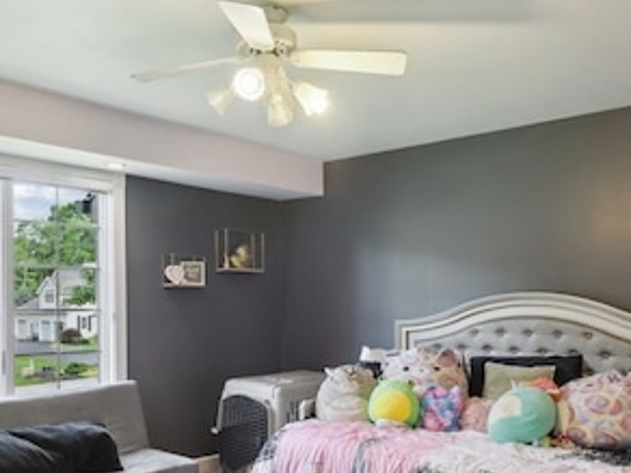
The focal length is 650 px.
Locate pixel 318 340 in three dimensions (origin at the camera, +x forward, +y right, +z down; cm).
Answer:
(525, 2, 86)

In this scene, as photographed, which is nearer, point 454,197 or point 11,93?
point 11,93

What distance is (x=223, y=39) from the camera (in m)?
2.88

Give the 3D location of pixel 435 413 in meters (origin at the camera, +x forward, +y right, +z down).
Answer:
(3.54, 0.66, 0.99)

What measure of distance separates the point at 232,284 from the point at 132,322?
96 cm

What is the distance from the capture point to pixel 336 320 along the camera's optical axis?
516cm

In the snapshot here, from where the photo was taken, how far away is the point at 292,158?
201 inches

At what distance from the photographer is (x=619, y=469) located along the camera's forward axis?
2.65 m

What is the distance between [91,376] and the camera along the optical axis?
4.28 m

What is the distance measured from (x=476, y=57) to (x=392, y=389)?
176 cm

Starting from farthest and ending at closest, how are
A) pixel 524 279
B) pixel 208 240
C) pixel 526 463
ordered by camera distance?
pixel 208 240
pixel 524 279
pixel 526 463

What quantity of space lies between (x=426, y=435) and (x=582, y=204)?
1.76 m

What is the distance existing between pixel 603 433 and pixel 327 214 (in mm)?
2841

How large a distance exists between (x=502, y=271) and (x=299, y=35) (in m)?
2.25

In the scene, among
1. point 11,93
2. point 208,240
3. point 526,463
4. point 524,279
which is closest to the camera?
point 526,463

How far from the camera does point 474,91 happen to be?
11.9 ft

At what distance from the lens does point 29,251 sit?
4037mm

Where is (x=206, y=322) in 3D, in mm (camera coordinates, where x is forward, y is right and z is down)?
(4912, -840, 673)

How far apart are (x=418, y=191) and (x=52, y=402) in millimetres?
2840

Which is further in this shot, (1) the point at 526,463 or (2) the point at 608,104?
(2) the point at 608,104

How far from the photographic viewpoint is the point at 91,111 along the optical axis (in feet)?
12.5

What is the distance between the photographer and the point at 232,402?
455 centimetres
